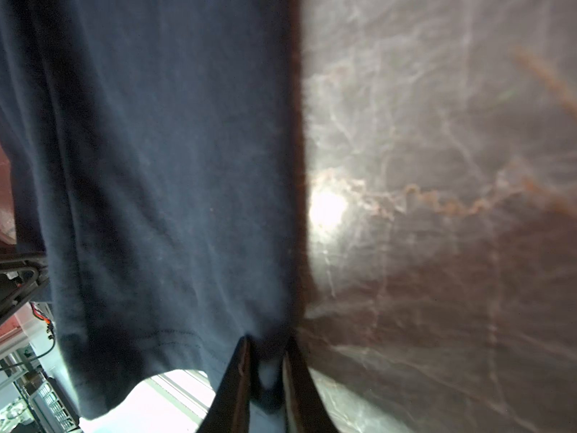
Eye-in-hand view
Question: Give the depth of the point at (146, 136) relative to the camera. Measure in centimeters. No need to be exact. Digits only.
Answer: 8

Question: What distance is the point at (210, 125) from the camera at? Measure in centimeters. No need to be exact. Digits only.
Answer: 6

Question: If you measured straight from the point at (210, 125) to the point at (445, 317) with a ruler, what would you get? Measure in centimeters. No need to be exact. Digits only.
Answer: 8

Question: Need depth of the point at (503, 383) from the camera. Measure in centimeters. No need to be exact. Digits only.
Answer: 7

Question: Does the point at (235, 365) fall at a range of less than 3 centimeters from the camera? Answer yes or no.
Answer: No

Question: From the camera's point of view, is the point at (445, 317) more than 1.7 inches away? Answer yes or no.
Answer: Yes

